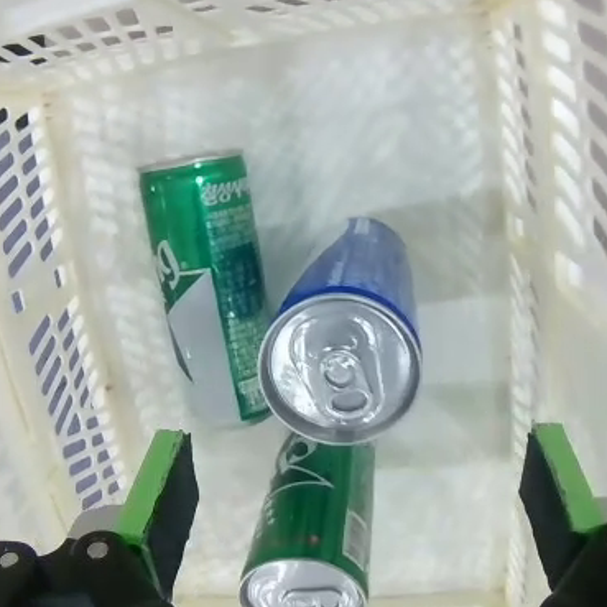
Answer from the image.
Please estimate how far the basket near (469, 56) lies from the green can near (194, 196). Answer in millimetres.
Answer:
147 millimetres.
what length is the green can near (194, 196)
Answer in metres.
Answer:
0.129 metres.
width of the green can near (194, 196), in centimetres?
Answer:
4.8 centimetres.
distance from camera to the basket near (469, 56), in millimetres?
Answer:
271 millimetres.
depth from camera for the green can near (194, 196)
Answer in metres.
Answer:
0.256 metres.
